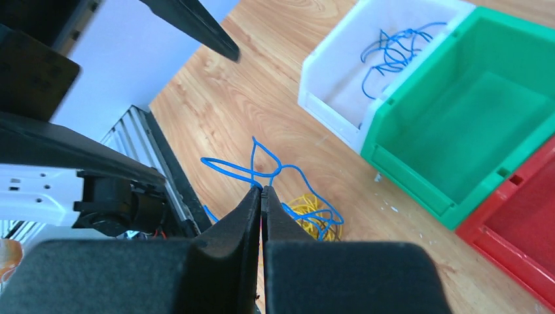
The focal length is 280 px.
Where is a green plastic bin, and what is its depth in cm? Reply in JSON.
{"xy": [463, 122], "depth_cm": 31.5}
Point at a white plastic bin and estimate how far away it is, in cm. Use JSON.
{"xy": [332, 71], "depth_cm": 38.3}
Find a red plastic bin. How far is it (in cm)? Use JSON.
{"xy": [507, 229], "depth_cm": 26.6}
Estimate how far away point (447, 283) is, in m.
0.277
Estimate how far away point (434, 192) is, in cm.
26.8
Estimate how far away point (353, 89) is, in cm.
39.8
